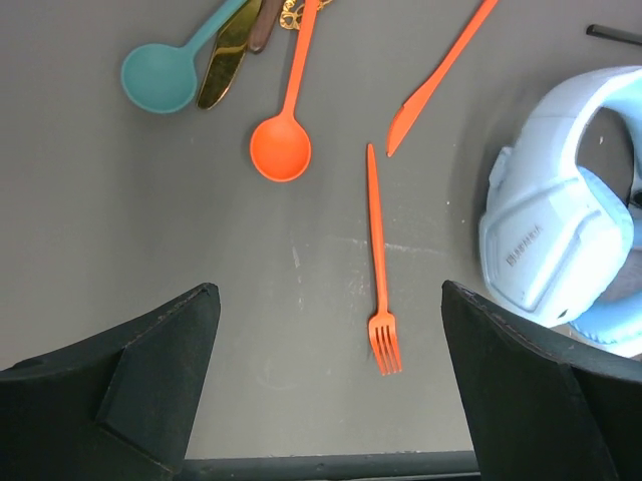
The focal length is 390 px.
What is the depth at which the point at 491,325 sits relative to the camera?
10.2cm

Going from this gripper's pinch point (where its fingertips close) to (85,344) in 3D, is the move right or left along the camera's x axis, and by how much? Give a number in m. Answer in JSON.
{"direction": "left", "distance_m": 0.055}

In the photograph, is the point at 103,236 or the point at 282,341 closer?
the point at 103,236

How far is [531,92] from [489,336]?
28.5 cm

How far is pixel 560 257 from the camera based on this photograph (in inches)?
9.74

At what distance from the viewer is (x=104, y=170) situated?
25.0 centimetres

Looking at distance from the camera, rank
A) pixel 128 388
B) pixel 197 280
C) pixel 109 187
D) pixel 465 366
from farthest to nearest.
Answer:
1. pixel 197 280
2. pixel 109 187
3. pixel 465 366
4. pixel 128 388

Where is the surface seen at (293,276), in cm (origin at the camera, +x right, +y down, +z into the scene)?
(-2.4, 2.6, 29.4)

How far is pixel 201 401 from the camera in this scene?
294 mm

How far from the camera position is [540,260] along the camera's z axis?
254 mm

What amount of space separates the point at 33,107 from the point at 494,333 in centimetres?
27.9

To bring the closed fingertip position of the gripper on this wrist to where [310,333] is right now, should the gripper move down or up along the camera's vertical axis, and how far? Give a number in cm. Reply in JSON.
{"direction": "down", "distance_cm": 5.2}

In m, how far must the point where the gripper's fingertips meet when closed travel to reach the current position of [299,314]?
0.16

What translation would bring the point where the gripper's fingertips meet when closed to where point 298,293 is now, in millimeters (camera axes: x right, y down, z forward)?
(-22, 20, 148)

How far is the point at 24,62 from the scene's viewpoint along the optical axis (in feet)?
0.76

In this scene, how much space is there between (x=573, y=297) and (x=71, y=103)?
0.35 metres

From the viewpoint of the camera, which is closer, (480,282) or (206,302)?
(206,302)

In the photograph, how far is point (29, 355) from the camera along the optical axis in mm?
259

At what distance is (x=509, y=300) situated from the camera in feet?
0.93

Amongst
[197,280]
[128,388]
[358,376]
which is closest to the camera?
[128,388]

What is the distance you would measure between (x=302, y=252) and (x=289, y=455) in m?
0.17

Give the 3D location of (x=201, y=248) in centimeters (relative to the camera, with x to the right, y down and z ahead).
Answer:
(-8.7, 0.5, 27.4)

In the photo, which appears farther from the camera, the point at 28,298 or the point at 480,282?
the point at 480,282

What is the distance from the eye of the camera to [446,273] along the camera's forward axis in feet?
1.07

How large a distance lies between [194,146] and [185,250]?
0.232ft

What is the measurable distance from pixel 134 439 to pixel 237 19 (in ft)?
0.81

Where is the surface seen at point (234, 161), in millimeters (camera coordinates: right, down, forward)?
(-63, -55, 269)
